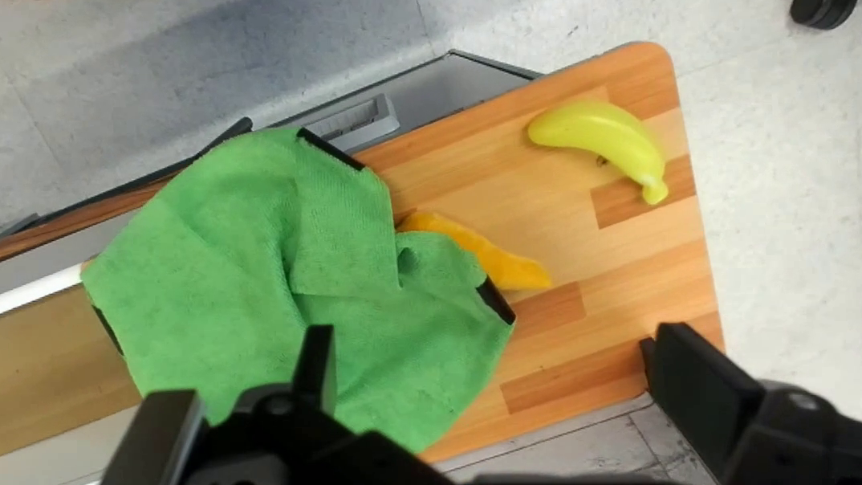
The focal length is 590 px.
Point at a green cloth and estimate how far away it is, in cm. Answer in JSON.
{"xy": [229, 272], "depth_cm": 40.0}
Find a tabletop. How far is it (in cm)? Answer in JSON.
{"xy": [599, 247], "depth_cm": 40.6}
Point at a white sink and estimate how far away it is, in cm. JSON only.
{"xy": [38, 471], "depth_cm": 52.0}
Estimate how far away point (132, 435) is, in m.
0.103
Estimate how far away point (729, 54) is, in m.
0.892
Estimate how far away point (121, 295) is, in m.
0.404
